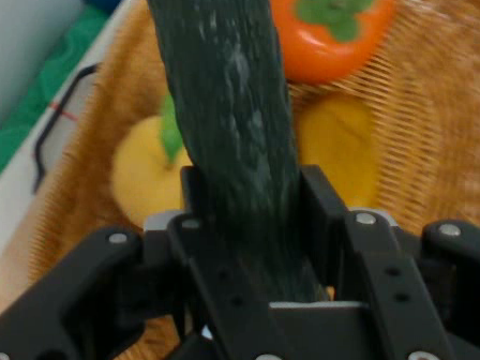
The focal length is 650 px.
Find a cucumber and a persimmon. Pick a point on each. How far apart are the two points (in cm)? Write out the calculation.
Cucumber: pixel (218, 76), depth ≈ 16.7 cm
Persimmon: pixel (333, 11), depth ≈ 40.3 cm
Gap across the image ≈ 11.4 cm
Depth gap = 40.3 - 16.7 = 23.6 cm
Straight-line distance = √(gap across the image² + depth gap²) = √(11.4² + 23.6²) = 26.2 cm
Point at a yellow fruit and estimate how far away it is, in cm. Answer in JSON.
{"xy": [146, 167], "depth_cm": 37.6}
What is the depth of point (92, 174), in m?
0.410
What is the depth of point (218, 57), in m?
0.166
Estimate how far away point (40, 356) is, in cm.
10.4
